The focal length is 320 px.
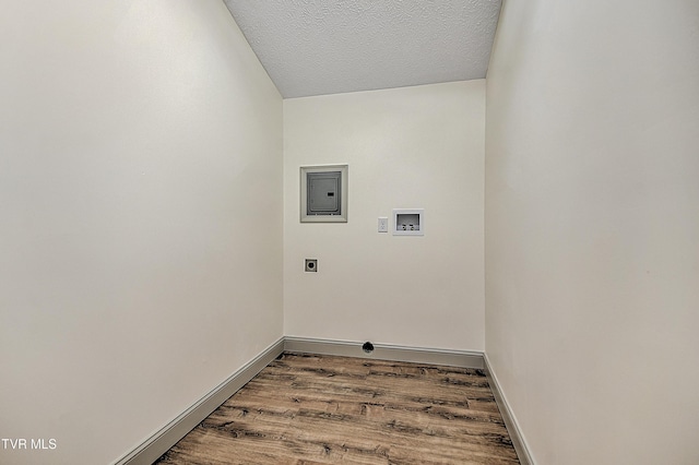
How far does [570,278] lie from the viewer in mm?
885

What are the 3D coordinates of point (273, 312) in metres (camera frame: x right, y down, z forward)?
(-0.61, 0.64, 2.54)

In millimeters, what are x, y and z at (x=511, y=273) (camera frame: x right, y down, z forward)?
(787, 199, 1544)

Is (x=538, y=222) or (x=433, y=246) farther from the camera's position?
(x=433, y=246)

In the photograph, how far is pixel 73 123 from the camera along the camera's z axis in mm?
1075

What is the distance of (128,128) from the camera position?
1.27 meters

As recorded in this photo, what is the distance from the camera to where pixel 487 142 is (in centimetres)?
224

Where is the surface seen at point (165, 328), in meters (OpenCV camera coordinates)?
(-0.85, 0.44, 1.47)

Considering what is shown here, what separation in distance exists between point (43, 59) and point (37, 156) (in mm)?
308

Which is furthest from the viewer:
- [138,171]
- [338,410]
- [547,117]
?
[338,410]

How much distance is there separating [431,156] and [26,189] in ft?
7.31

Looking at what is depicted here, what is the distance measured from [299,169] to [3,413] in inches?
83.9

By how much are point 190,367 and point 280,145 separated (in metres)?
1.75

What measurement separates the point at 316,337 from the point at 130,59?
218 centimetres

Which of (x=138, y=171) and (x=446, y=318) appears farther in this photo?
(x=446, y=318)

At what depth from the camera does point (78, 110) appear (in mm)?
1090

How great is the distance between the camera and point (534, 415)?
1.19 metres

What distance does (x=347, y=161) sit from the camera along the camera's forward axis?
2582mm

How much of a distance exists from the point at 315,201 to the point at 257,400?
4.91 feet

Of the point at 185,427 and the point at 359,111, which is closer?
the point at 185,427

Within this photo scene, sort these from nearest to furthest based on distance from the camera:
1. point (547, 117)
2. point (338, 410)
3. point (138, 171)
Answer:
point (547, 117)
point (138, 171)
point (338, 410)

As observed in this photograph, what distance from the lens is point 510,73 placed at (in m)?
1.57

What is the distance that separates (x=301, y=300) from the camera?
2.68 meters
